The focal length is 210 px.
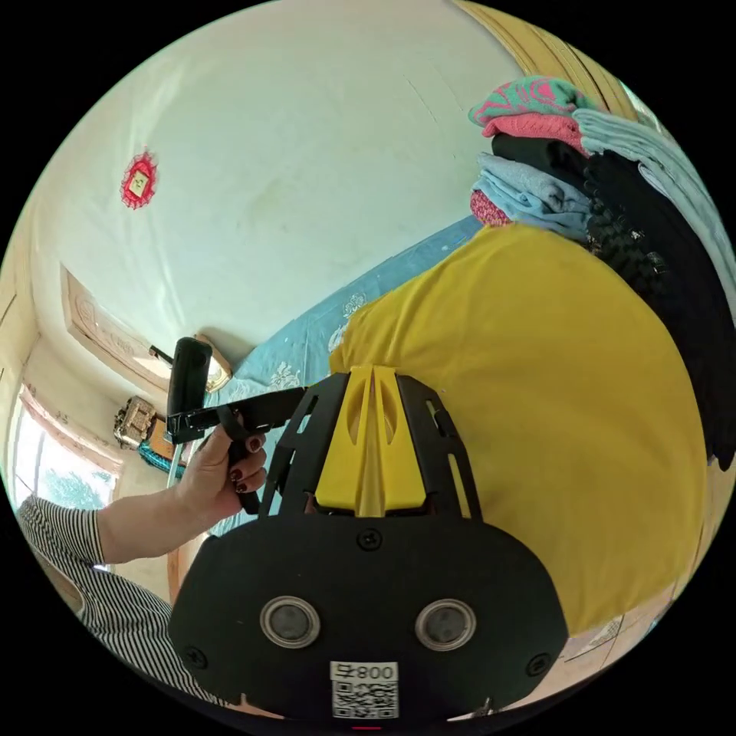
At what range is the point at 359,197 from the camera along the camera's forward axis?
0.708 m

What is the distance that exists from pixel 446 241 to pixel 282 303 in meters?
0.893

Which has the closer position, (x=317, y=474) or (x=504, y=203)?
(x=317, y=474)

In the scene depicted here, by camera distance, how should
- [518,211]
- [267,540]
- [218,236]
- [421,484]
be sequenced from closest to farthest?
[267,540] → [421,484] → [518,211] → [218,236]

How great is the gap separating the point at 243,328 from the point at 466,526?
1.481 metres

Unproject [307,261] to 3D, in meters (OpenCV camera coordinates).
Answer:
(-0.311, -0.543, 0.929)

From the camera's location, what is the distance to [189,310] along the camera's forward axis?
1054 millimetres

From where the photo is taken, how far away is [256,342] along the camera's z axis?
4.307 feet

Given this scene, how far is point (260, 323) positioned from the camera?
120.2cm

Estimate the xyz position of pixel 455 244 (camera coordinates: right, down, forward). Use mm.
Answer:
(329, -501, 713)

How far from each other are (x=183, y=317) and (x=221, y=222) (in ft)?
2.479

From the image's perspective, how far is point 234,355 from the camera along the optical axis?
1.392 meters

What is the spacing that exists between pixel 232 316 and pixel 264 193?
0.751m

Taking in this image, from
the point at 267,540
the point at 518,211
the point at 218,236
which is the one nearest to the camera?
the point at 267,540

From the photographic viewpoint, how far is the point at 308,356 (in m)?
0.891

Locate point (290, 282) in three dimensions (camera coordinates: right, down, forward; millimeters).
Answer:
(-418, -472, 1012)

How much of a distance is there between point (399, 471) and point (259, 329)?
4.592ft

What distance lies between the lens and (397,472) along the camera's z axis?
68 mm

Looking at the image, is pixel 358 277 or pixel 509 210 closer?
pixel 509 210

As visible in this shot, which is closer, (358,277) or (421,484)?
(421,484)

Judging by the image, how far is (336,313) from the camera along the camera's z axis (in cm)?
94.0

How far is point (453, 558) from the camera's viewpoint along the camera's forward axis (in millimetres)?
39

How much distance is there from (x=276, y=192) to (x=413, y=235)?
24.89 inches
